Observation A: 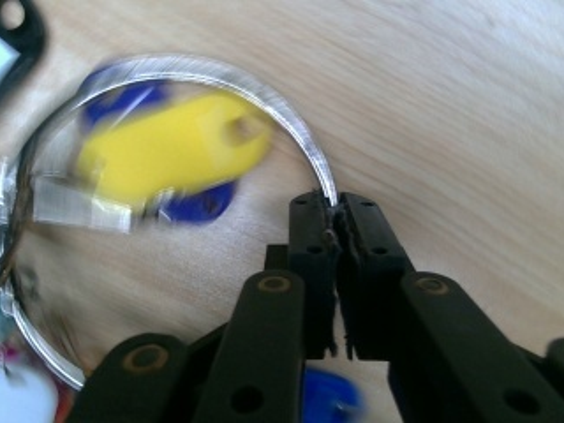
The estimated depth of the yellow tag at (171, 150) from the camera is 10 cm.
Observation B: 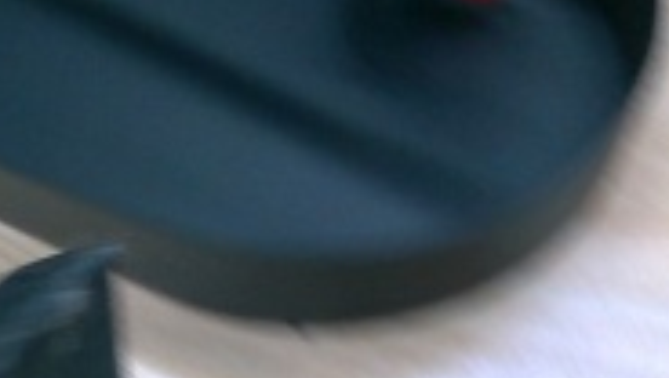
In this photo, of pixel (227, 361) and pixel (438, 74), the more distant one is pixel (438, 74).
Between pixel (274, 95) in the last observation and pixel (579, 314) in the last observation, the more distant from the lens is pixel (274, 95) in the last observation.
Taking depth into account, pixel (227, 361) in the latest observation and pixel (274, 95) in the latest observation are 7 cm apart.
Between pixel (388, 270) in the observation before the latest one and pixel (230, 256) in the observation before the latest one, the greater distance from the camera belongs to pixel (230, 256) in the observation before the latest one.
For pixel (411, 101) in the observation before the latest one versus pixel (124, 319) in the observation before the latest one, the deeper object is pixel (124, 319) in the observation before the latest one.
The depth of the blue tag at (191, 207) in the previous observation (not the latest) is 11 cm.
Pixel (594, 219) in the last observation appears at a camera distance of 18 cm.
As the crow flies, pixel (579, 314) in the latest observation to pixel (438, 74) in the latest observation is 7 cm.
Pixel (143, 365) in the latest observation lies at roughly 16 cm from the camera.
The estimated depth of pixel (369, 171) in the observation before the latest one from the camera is 10 cm.
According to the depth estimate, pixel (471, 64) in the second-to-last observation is 10 cm from the camera.
